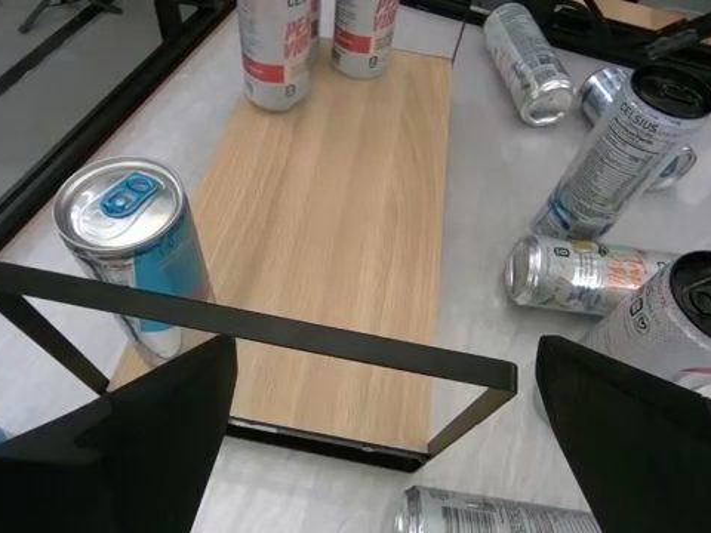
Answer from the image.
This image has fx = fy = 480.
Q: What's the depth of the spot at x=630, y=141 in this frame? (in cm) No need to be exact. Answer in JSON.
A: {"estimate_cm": 33}
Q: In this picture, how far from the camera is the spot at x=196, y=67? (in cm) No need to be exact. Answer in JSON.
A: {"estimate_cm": 53}
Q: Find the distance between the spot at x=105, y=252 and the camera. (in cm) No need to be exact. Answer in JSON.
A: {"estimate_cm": 18}
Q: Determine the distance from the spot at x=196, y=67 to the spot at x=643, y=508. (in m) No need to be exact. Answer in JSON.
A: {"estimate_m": 0.57}
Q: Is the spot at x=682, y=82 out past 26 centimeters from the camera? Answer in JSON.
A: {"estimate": true}
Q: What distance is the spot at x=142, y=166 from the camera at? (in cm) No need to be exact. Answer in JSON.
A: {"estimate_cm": 21}
